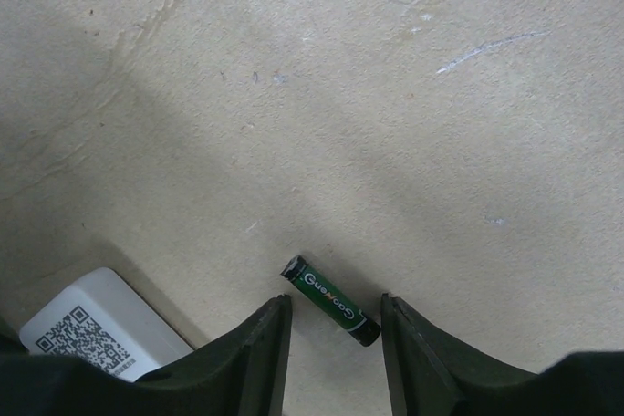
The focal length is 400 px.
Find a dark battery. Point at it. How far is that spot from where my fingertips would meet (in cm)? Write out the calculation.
Where the fingertips would meet: pixel (336, 294), depth ≈ 14.8 cm
Dark battery: pixel (330, 301), depth ≈ 14.5 cm
Ahead = object depth - fingertip depth = 14.5 - 14.8 = -0.3 cm
Right of the fingertips ≈ -0.2 cm
Down from the fingertips ≈ 0.2 cm
Straight-line distance = sqrt(ahead^2 + right^2 + down^2) = sqrt((-0.3)^2 + (-0.2)^2 + 0.2^2) = 0.4 cm
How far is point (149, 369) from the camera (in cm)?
14.2
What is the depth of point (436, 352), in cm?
8.2
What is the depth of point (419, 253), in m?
0.148
